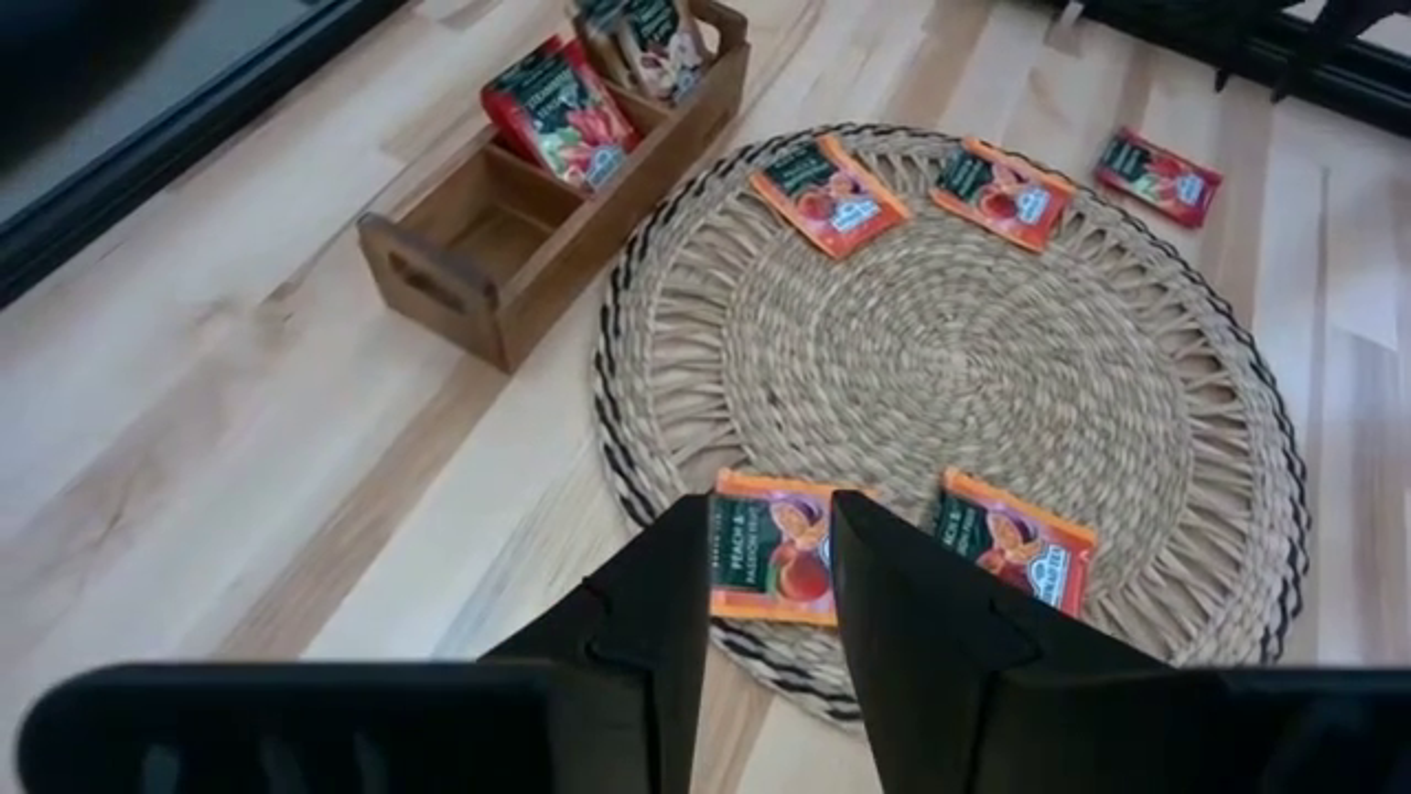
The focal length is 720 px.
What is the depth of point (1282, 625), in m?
0.332
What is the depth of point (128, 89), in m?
0.383
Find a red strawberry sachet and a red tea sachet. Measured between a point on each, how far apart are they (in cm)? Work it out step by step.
Red strawberry sachet: at (552, 109), depth: about 36.4 cm
Red tea sachet: at (1143, 168), depth: about 47.8 cm
Gap in the image plane: about 37.3 cm
Depth gap = 47.8 - 36.4 = 11.4 cm
Total distance = sqrt(gap in the image plane^2 + depth gap^2) = sqrt(37.3^2 + 11.4^2) = 39.0 cm
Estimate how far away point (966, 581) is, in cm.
7.5
